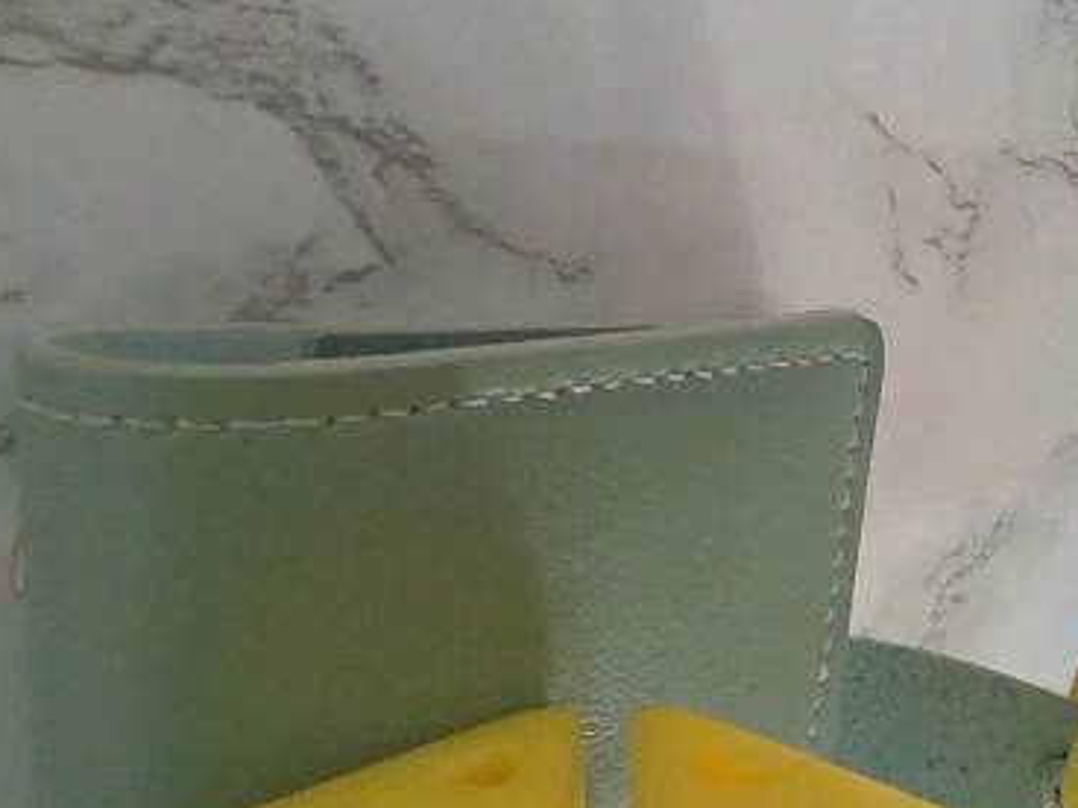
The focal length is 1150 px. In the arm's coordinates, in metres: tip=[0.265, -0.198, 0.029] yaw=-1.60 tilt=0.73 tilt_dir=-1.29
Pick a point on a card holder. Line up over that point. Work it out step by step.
Card holder: pixel (420, 563)
Going straight down, the gripper lands at: (464, 667)
Error right in the picture ≈ -0.017 m
Error up in the picture ≈ 0.024 m
Picture right, in the arm's axes = (cos(yaw), sin(yaw)) = (cos(-1.60), sin(-1.60)) = (-0.029, -1.000)
Picture up, in the arm's axes = (-sin(yaw), cos(yaw)) = (1.000, -0.029)
Move = error right · picture right + error up · picture up = -0.017 · (-0.029, -1.000) + 0.024 · (1.000, -0.029) = (0.024, 0.016) m
Target = tip + move = (0.265, -0.198) + (0.024, 0.016) = (0.289, -0.182) m
Length of the move = √(0.024² + 0.016²) = 0.029 m
Already lined up (within 0.02 m)? 0.029 ≥ 0.02, so no
